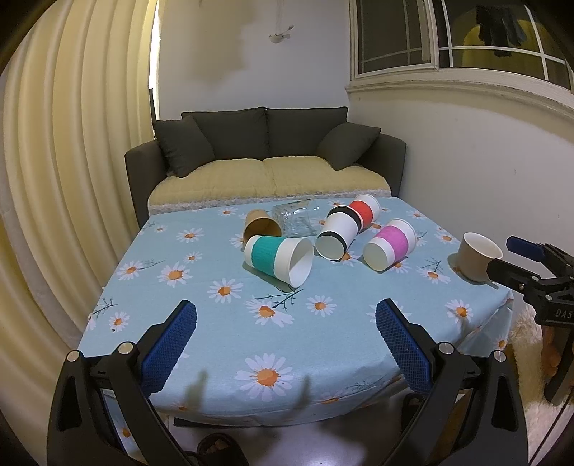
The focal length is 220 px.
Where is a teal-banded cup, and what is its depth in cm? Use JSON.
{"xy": [286, 259], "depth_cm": 30.0}
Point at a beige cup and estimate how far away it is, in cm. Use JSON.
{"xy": [258, 220], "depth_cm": 39.2}
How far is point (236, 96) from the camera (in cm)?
124.9
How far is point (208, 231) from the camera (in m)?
0.476
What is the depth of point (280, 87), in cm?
126.7
